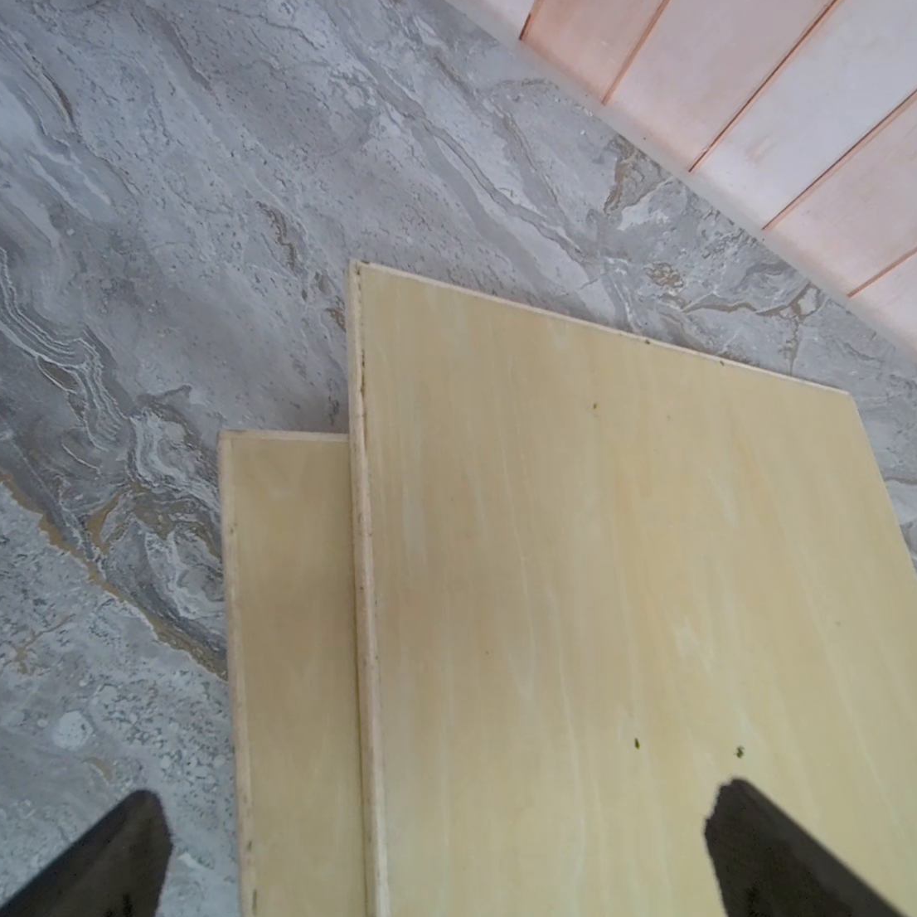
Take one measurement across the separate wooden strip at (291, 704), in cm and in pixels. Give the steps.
True size ≈ 3.2 cm
Endpoints: (232, 707), (357, 702)
Size in pixels = √((357 − 232)² + (707 − 702)²) = 125 px
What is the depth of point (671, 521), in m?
0.229
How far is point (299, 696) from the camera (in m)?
0.151
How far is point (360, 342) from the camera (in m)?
0.187
